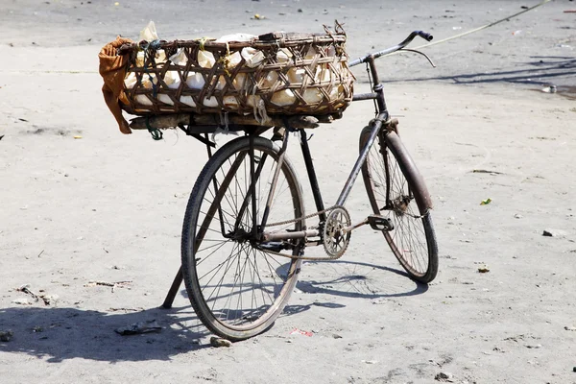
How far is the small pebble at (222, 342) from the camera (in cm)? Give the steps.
Endpoints: (209, 341), (231, 342)
Real size ≈ 10.1 cm
Size in the image = √((231 − 209)² + (342 − 341)²) = 22 px
Focal length ≈ 830 px
Depth = focal length × real size / size in the image = 830 × 10.1 / 22 = 381.0 cm
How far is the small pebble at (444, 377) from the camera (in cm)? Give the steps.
Endpoints: (434, 376), (453, 378)
Real size ≈ 7.9 cm
Size in the image = √((453 − 434)² + (378 − 376)²) = 19 px
Depth = focal length × real size / size in the image = 830 × 7.9 / 19 = 345.1 cm
